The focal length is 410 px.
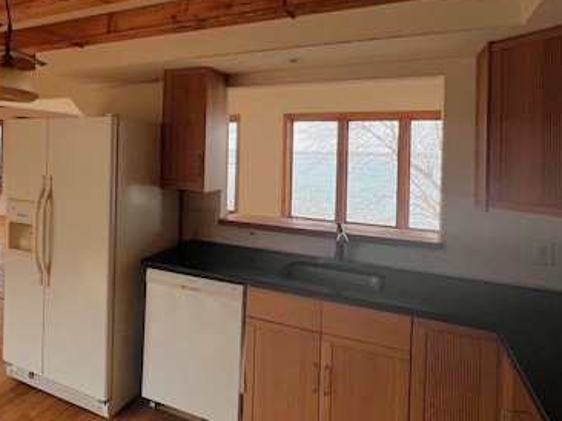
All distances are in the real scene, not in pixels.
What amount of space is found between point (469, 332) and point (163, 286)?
1.55 metres

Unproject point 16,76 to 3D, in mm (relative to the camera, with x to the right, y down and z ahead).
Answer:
(-1050, -527, 1402)

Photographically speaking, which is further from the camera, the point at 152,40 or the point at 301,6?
the point at 152,40

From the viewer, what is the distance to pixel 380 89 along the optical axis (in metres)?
5.71

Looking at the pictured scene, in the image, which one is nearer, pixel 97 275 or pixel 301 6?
pixel 301 6

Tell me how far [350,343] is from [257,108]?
4554 mm

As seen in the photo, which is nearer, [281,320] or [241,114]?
[281,320]

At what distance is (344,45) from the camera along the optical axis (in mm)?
2144

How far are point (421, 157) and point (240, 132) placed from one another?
2533 mm

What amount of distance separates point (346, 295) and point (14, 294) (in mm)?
2176

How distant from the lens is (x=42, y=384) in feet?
8.66

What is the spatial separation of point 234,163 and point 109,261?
162 inches

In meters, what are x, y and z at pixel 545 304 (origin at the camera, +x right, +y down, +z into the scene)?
(1.19, 0.41, 2.28)

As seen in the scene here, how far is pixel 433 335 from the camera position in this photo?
2.10 meters

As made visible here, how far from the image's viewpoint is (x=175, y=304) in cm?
247

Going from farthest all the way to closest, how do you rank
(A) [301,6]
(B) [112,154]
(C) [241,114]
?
(C) [241,114], (B) [112,154], (A) [301,6]

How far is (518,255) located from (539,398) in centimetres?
121

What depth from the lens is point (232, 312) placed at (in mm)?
2368

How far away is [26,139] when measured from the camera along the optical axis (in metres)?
2.41

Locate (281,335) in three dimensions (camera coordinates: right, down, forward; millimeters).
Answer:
(-27, 638, 2313)

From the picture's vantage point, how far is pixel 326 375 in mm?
2273

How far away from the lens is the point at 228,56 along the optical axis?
7.51 ft

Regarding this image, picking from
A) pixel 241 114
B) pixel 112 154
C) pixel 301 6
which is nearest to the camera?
pixel 301 6
